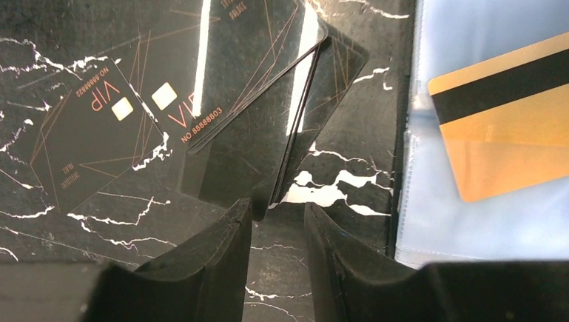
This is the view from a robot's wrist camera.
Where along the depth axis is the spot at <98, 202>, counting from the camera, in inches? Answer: roughly 7.2 in
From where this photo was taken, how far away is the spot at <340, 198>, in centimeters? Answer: roughly 15.9 cm
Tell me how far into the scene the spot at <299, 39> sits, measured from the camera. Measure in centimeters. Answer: roughly 13.8 cm
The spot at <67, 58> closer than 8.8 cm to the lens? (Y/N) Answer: N
